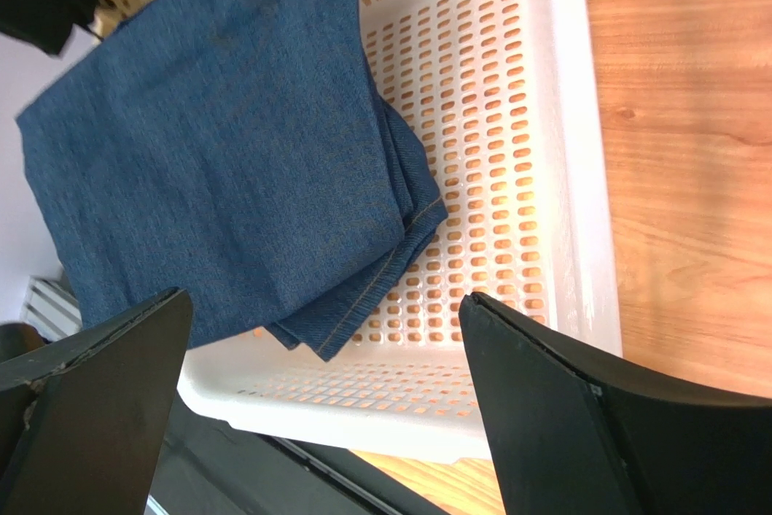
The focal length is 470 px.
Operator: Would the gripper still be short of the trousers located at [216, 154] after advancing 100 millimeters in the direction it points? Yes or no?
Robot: Yes
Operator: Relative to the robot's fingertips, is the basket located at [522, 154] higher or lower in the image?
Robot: Higher
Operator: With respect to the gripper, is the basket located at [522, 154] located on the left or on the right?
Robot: right
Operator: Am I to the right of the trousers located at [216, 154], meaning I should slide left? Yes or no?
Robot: Yes
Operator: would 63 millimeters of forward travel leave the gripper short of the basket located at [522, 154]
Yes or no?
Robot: Yes
